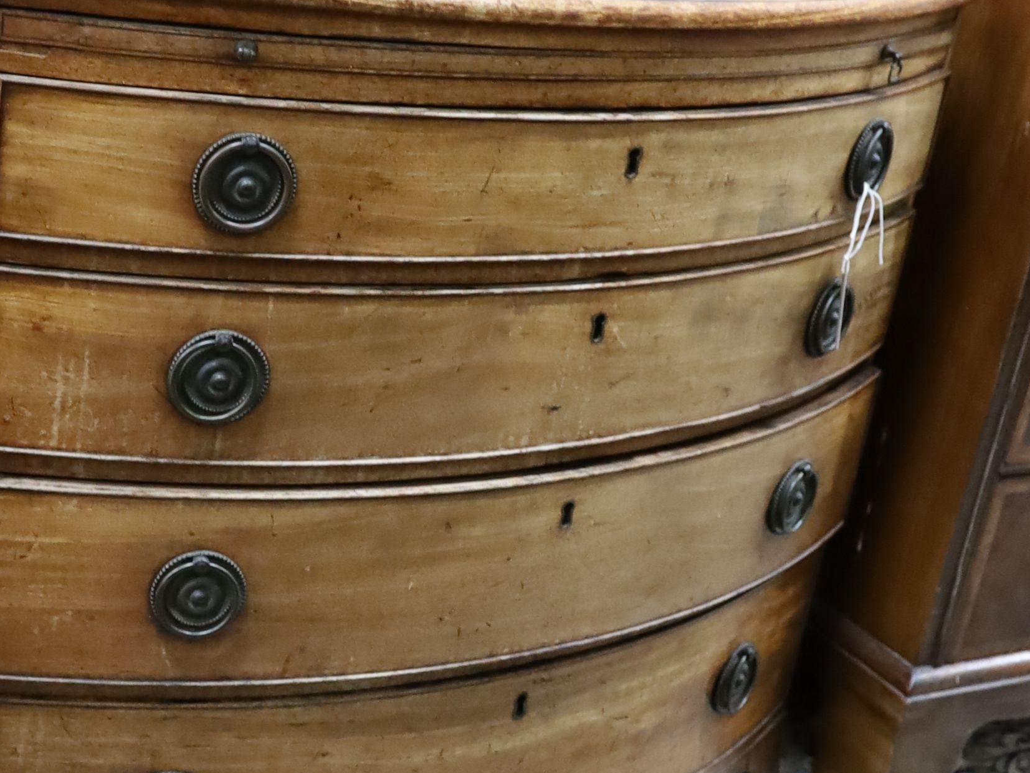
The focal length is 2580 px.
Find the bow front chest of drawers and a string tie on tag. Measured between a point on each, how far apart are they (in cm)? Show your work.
Bow front chest of drawers: at (329, 377), depth: about 208.9 cm
String tie on tag: at (860, 235), depth: about 239.4 cm
Difference across the image: about 51.1 cm
Depth difference = 239.4 - 208.9 = 30.5 cm
Total distance = sqrt(difference across the image^2 + depth difference^2) = sqrt(51.1^2 + 30.5^2) = 59.5 cm
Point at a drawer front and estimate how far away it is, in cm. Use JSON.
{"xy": [438, 176], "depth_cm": 205.2}
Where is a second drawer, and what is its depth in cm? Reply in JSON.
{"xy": [409, 365], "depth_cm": 211.1}
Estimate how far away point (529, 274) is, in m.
2.132
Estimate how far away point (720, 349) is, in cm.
229.8
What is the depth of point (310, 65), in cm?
198.2
